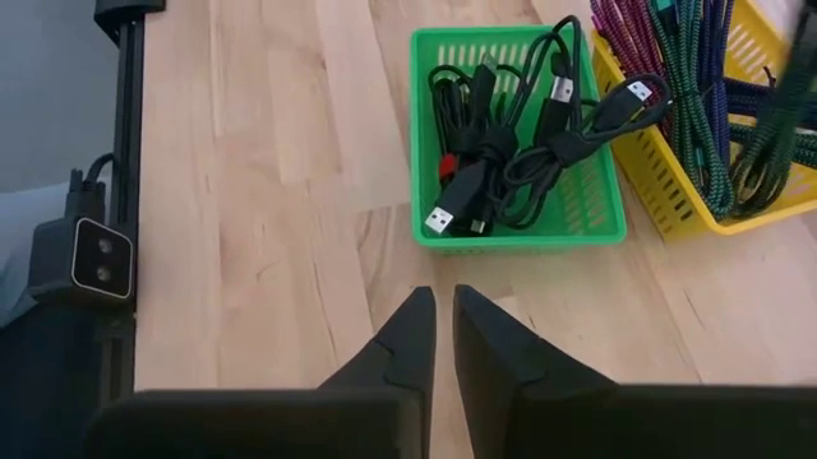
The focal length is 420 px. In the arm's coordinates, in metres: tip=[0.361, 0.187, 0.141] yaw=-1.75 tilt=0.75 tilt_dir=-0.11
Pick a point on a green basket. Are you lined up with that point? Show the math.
Green basket: pixel (582, 214)
Where the gripper would land if lowered vertically: (439, 358)
Offset right in the picture ~ 0.089 m
Offset up in the picture ~ 0.081 m
Picture right, in the arm's axes = (cos(yaw), sin(yaw)) = (cos(-1.75), sin(-1.75)) = (-0.178, -0.984)
Picture up, in the arm's axes = (-sin(yaw), cos(yaw)) = (0.984, -0.178)
Move = offset right * picture right + offset up * picture up = 0.089 * (-0.178, -0.984) + 0.081 * (0.984, -0.178) = (0.064, -0.102) m
New position = tip + move = (0.361, 0.187) + (0.064, -0.102) = (0.425, 0.085) m
Length of the move = sqrt(0.064**2 + (-0.102)**2) = 0.120 m
Lined up (within 0.02 m)? 0.120 >= 0.02, so no
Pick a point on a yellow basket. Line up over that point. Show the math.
Yellow basket: pixel (756, 46)
Where the gripper would land if lowered vertically: (439, 358)
Offset right in the picture ~ 0.210 m
Offset up in the picture ~ 0.187 m
Picture right, in the arm's axes = (cos(yaw), sin(yaw)) = (cos(-1.75), sin(-1.75)) = (-0.178, -0.984)
Picture up, in the arm's axes = (-sin(yaw), cos(yaw)) = (0.984, -0.178)
Move = offset right * picture right + offset up * picture up = 0.210 * (-0.178, -0.984) + 0.187 * (0.984, -0.178) = (0.147, -0.240) m
New position = tip + move = (0.361, 0.187) + (0.147, -0.240) = (0.508, -0.053) m
Length of the move = sqrt(0.147**2 + (-0.240)**2) = 0.281 m
Already lined up (within 0.02 m)? 0.281 >= 0.02, so no
